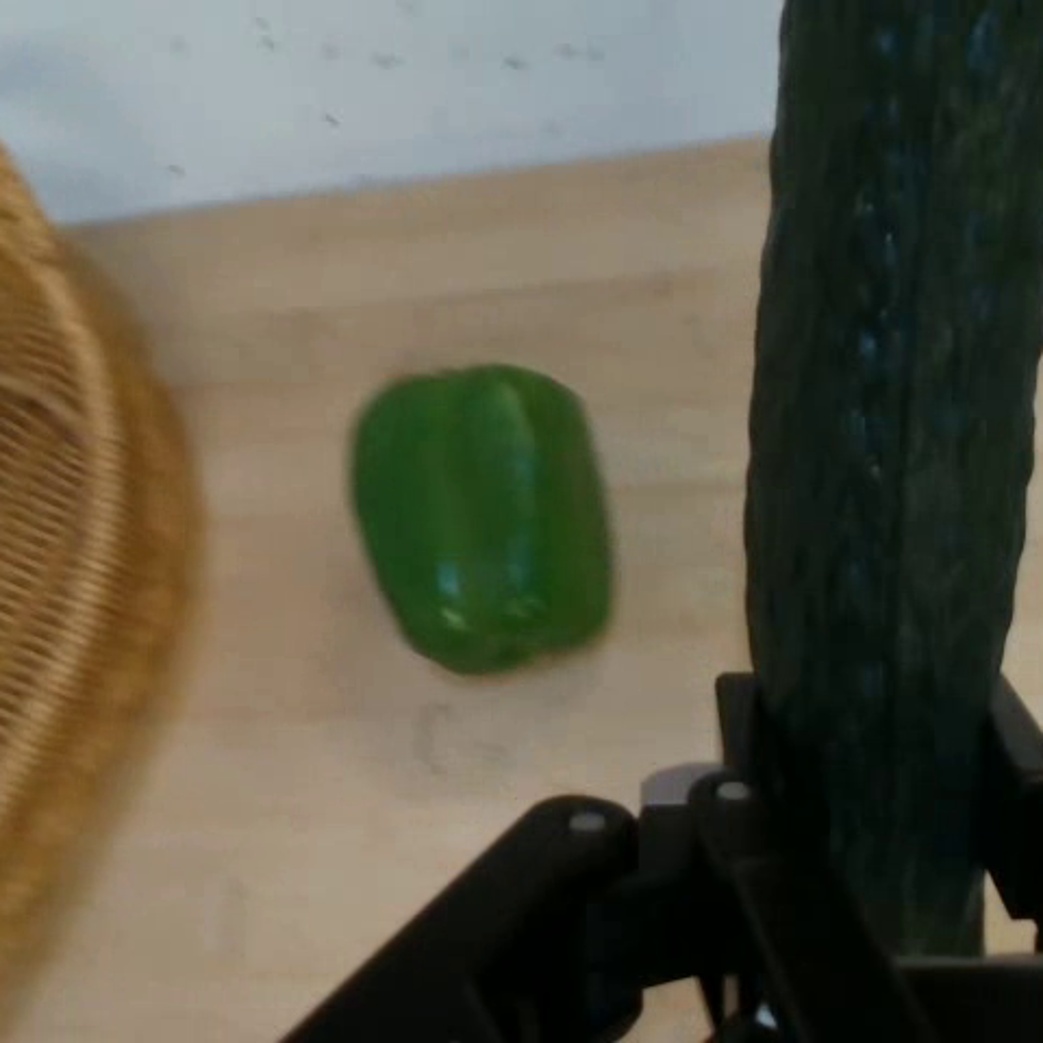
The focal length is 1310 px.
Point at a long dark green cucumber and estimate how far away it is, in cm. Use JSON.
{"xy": [907, 394], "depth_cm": 14.0}
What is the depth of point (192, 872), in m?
0.42
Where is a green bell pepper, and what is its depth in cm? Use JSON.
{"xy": [483, 518], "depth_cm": 36.3}
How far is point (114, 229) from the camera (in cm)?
51.0
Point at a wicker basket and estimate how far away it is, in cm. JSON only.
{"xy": [24, 631], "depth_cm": 43.9}
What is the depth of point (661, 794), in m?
0.15
